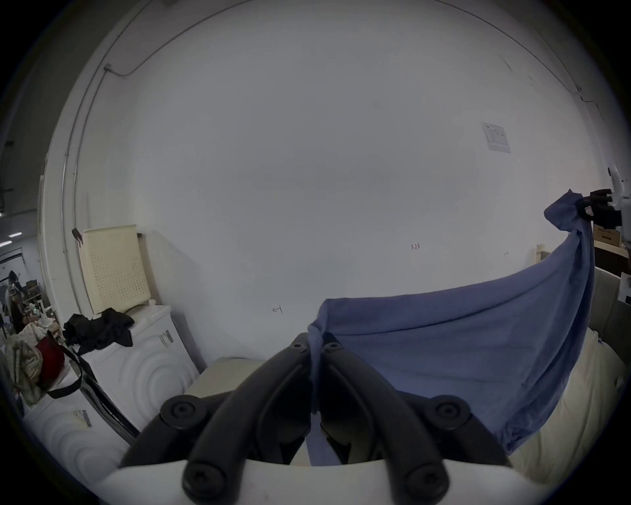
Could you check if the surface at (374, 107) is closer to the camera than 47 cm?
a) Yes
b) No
b
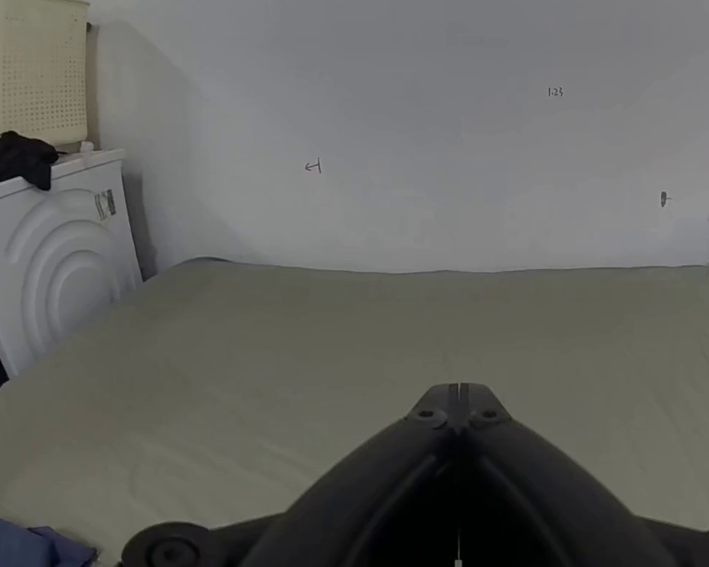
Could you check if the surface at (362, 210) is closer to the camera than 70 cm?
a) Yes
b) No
b
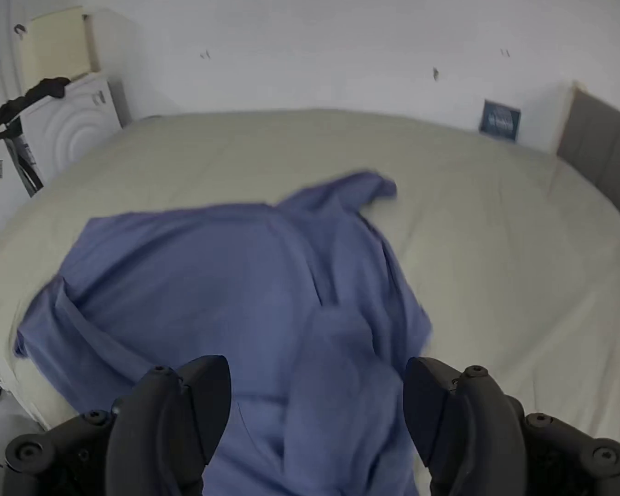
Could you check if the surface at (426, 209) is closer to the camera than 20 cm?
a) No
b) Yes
a
